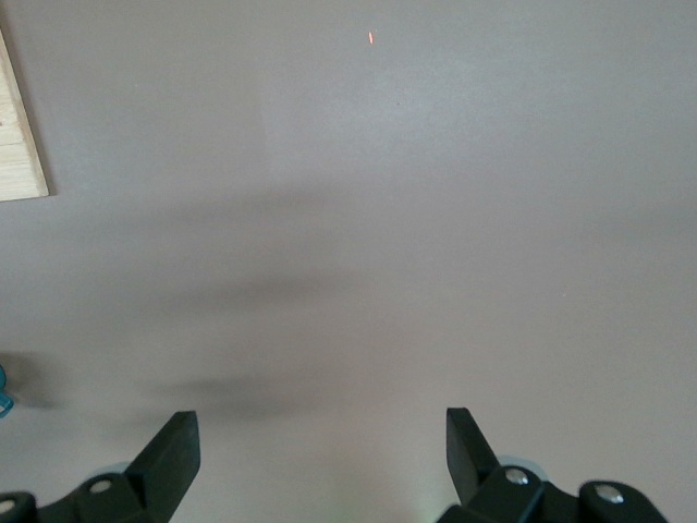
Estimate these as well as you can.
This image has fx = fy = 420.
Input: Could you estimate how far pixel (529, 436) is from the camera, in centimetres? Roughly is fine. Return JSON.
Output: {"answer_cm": 63}
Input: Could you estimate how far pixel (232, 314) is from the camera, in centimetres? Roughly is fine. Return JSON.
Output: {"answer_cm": 57}
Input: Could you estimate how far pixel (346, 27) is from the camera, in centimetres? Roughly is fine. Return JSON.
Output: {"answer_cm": 48}
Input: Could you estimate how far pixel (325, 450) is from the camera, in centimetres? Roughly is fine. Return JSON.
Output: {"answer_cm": 63}
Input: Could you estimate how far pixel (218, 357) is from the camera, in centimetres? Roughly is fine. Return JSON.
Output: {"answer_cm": 59}
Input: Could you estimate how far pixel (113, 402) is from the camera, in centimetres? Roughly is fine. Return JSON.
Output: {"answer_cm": 60}
